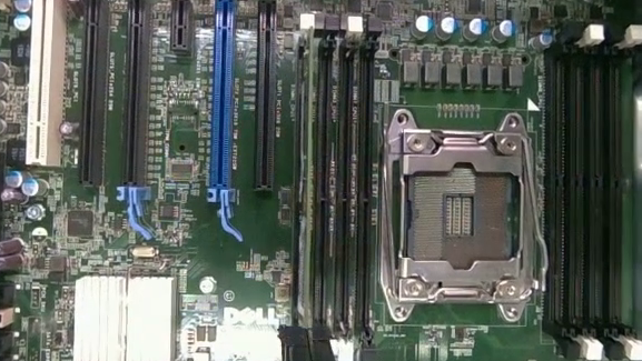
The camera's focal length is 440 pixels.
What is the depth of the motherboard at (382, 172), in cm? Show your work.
True size ≈ 30.4 cm
Opposite edges: (7, 172), (631, 172)
Apparent size = 631 − 7 = 624 px
Distance from the camera = focal length × true size ÷ apparent size = 440 × 30.4 ÷ 624 = 21.4 cm
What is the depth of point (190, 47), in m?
0.210
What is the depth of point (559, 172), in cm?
21.4
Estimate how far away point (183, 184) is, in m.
0.211
